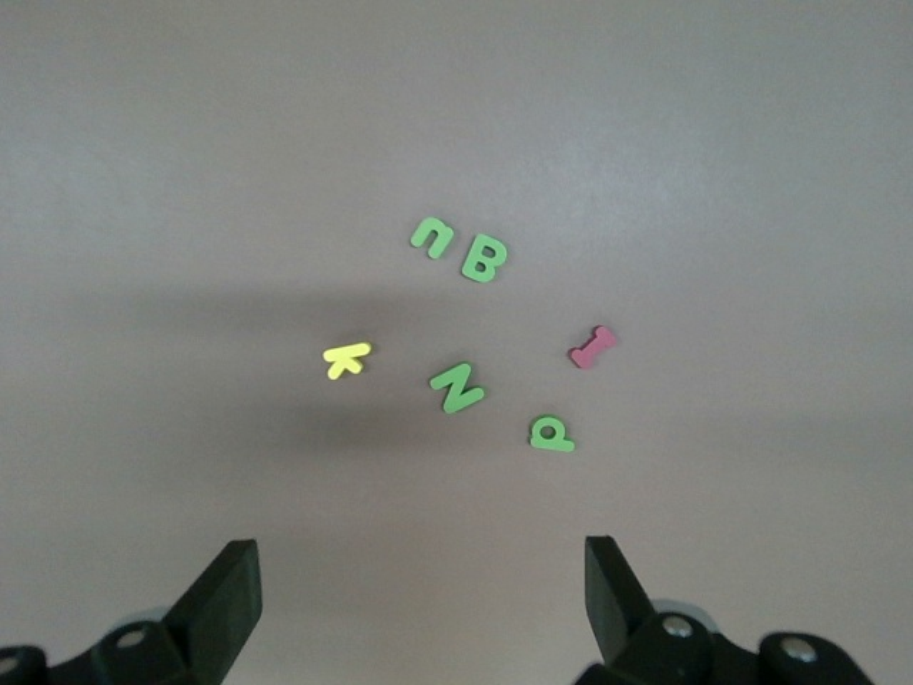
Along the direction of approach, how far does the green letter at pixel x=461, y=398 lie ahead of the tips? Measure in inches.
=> Approx. 9.4 inches.
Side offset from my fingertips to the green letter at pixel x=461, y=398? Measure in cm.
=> 1.4 centimetres to the right.
